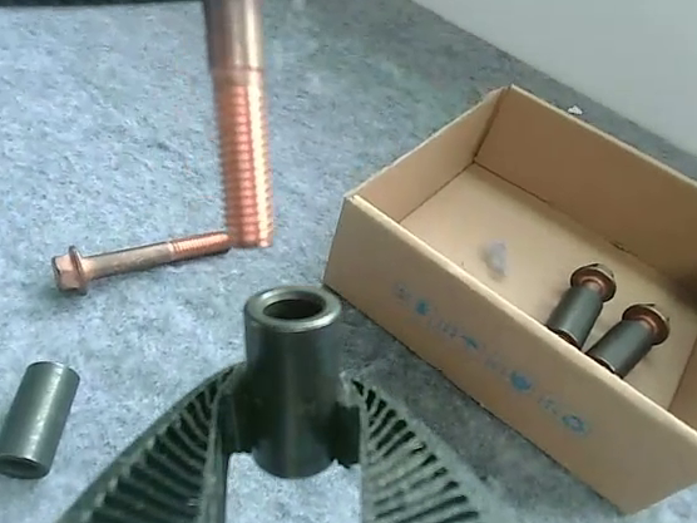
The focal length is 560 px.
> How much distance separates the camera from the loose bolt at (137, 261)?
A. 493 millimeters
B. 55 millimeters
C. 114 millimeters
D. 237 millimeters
D. 237 millimeters
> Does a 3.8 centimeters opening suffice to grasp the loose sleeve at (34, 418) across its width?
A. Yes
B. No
A. Yes
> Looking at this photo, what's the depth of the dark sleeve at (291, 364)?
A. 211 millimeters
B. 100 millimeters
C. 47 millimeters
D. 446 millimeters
B. 100 millimeters
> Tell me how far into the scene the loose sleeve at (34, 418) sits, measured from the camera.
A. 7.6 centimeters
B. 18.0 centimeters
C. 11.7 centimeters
B. 18.0 centimeters
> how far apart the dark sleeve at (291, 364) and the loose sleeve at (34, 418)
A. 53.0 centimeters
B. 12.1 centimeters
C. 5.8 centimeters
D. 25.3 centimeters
B. 12.1 centimeters
